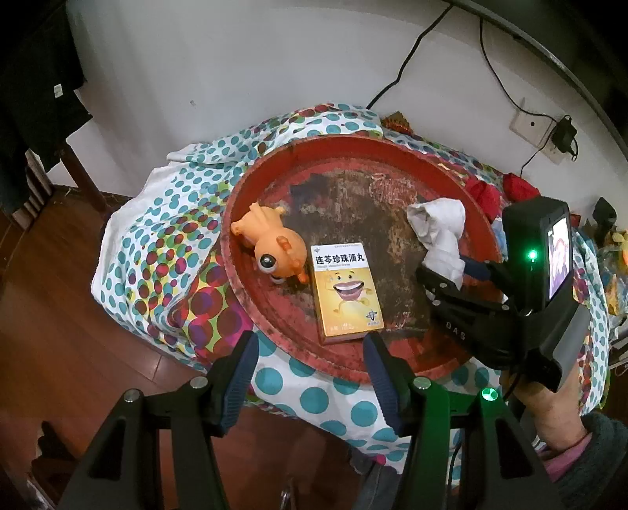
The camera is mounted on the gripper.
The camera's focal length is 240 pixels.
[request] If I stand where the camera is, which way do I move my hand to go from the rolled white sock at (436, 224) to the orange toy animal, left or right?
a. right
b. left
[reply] b. left
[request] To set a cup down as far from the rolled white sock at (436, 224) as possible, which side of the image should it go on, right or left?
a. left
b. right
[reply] a. left
